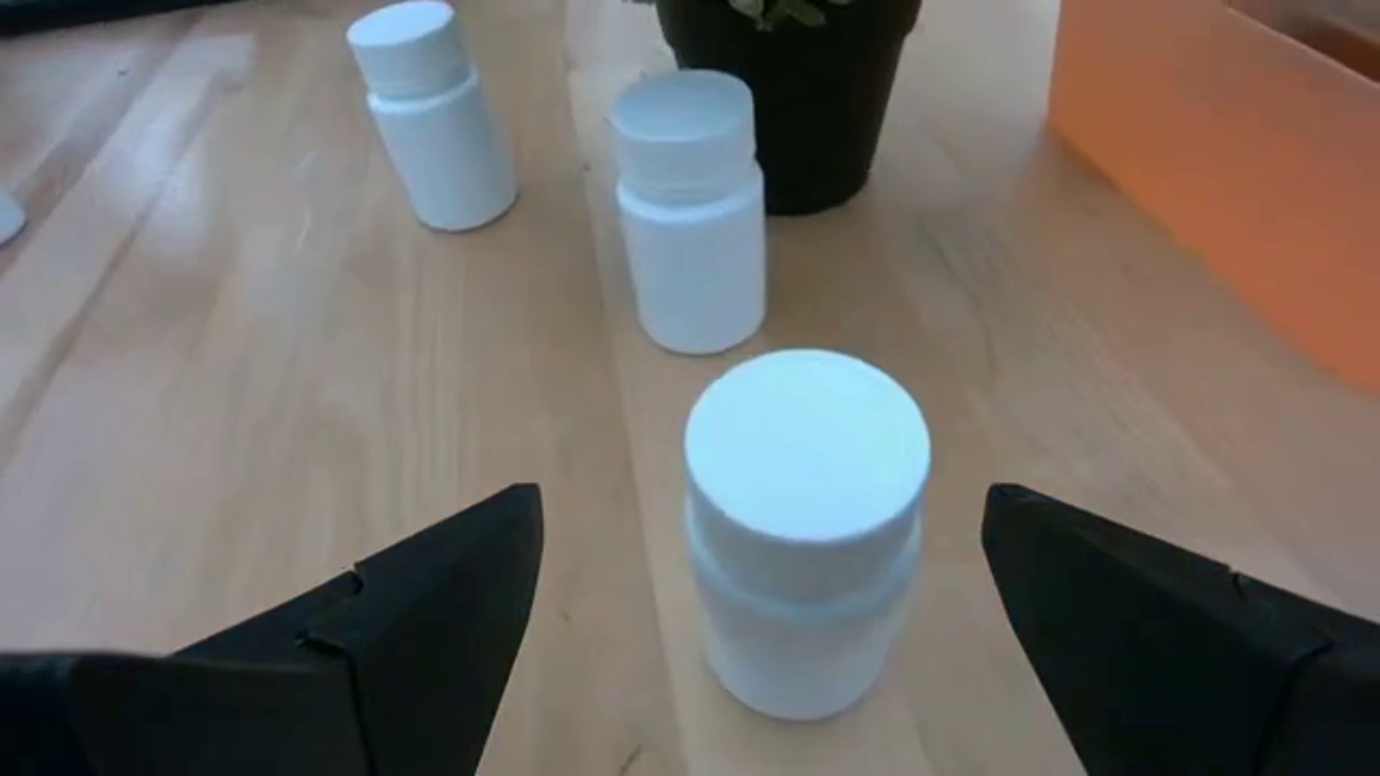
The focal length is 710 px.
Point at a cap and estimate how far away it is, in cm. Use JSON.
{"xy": [682, 111], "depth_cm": 17.1}
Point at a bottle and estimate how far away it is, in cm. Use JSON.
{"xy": [428, 106], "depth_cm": 23.3}
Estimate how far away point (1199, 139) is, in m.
0.20
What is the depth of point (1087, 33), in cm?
24.0
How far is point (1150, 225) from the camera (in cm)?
23.6
